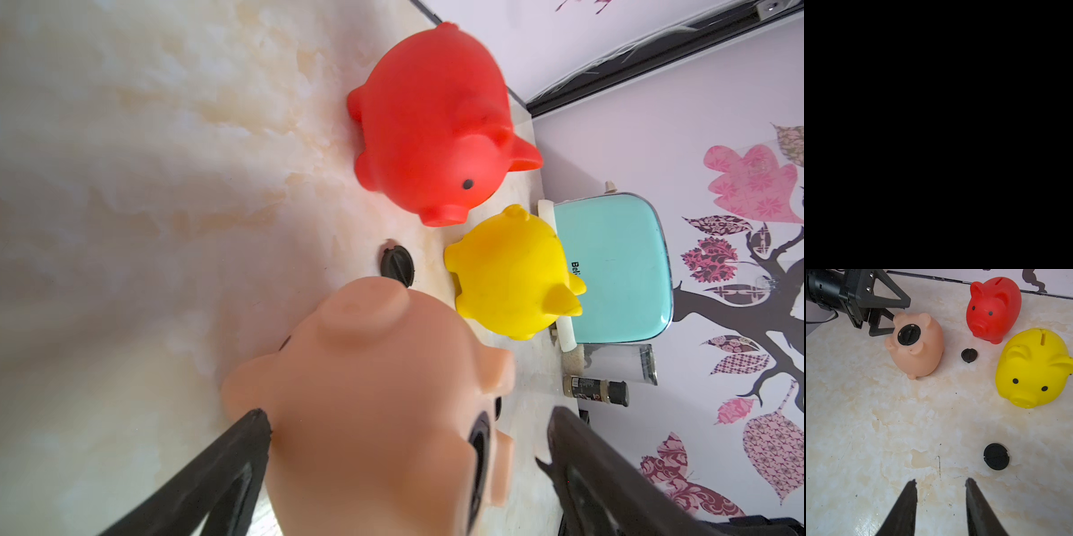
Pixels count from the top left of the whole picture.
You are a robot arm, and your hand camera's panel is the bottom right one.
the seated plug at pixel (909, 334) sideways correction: left by 5.8 cm
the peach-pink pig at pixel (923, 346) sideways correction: left by 3.1 cm
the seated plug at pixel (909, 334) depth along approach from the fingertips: 24.3 cm
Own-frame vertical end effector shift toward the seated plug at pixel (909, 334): up
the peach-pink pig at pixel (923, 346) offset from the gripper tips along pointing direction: 21.7 cm
